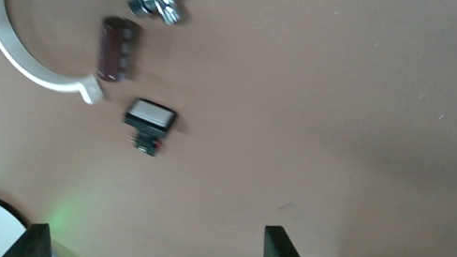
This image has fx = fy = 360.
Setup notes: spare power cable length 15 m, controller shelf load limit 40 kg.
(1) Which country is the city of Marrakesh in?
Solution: Morocco
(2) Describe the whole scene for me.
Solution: A mostly bare, pinkish-beige surface has a few small items near the upper left: a white curved piece, a dark reddish-brown cylinder, a shiny metal part and a small dark module with a pale rectangular face. Dark gripper tips poke in along the bottom edge, and there's a faint green glow at the lower left.
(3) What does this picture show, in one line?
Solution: A wrist-camera view of a plain beige surface with a few small parts scattered at the upper left and dark gripper tips at the bottom edge.
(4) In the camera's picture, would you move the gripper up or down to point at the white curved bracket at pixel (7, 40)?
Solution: up
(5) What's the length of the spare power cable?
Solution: 15 m
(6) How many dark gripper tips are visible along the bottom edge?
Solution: There are two dark gripper tips at the bottom edge.
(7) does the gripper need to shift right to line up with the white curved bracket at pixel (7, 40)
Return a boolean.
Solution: False
